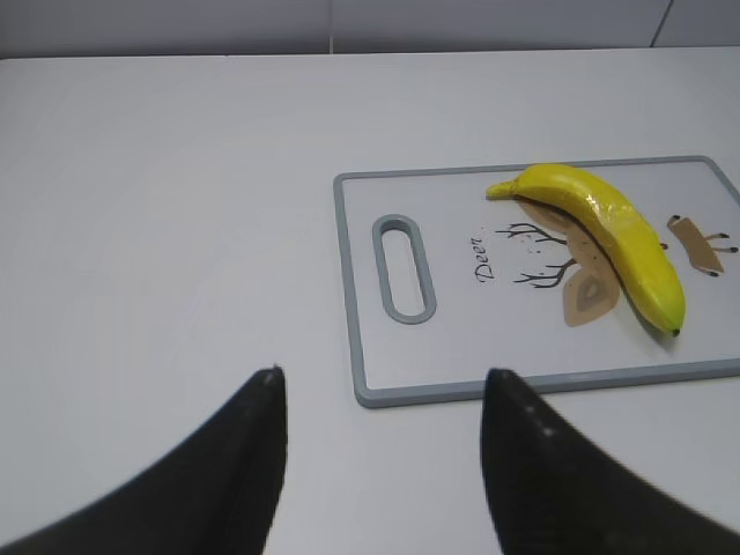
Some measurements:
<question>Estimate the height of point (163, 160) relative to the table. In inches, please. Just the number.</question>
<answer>0</answer>
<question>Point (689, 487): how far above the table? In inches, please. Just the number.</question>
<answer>0</answer>
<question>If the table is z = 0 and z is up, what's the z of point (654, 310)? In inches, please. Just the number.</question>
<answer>1</answer>
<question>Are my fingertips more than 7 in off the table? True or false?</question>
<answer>true</answer>
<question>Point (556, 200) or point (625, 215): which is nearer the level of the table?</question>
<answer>point (556, 200)</answer>
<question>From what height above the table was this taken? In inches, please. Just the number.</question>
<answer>14</answer>
